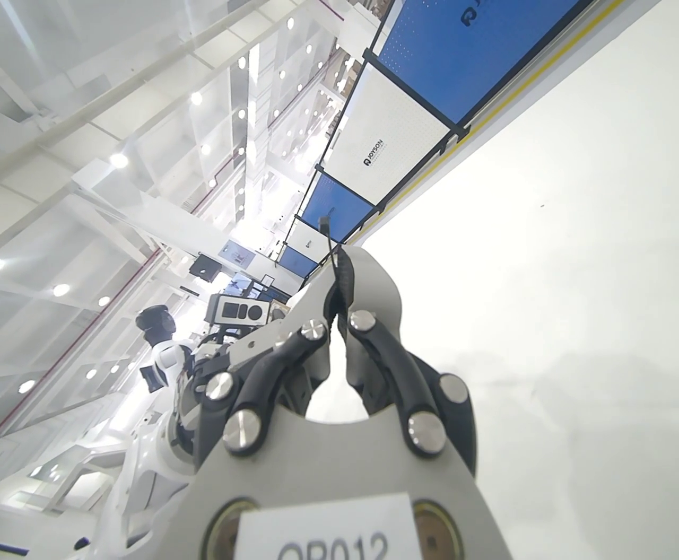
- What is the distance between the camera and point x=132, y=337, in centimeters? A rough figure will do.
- 461 cm.
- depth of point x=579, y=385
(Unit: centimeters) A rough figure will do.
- 14 cm.
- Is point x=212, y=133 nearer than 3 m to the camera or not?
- Nope.
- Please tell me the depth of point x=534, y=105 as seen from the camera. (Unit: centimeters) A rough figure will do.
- 34 cm.
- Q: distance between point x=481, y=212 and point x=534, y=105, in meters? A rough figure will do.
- 0.18 m.
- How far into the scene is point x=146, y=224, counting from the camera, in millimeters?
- 3058 mm.
